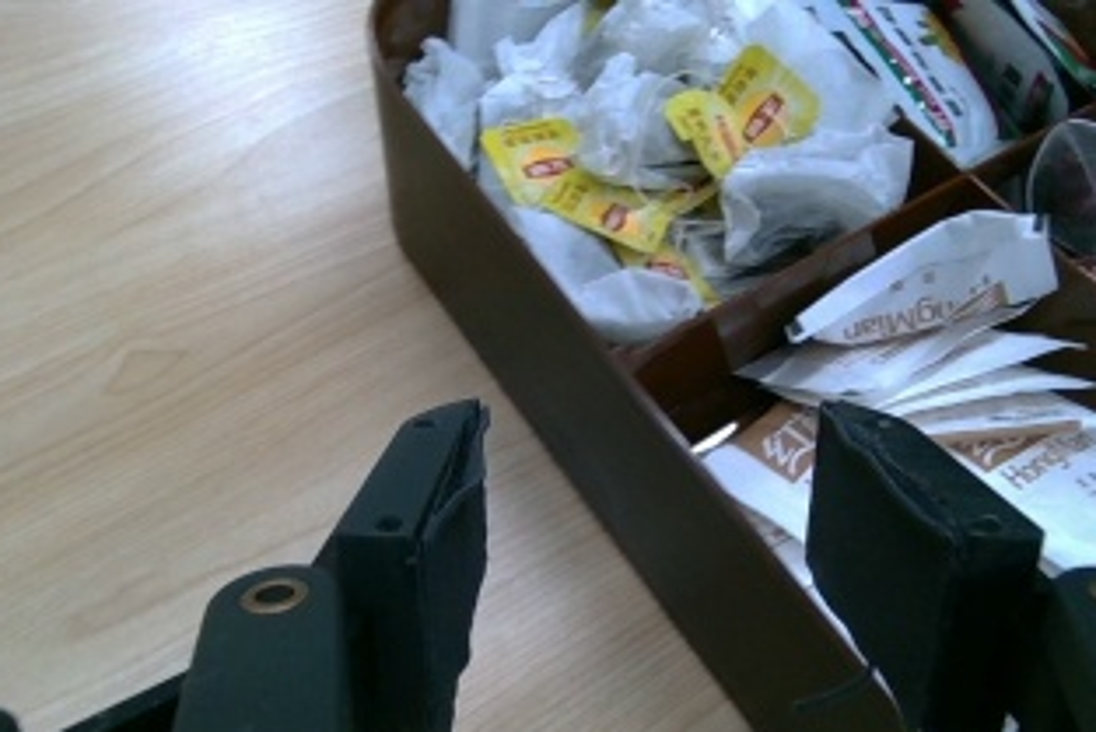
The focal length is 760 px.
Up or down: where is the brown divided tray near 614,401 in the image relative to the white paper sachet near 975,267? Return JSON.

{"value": "down"}

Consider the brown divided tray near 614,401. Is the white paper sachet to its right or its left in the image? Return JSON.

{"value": "right"}

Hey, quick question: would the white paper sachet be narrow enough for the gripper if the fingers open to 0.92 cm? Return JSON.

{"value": false}

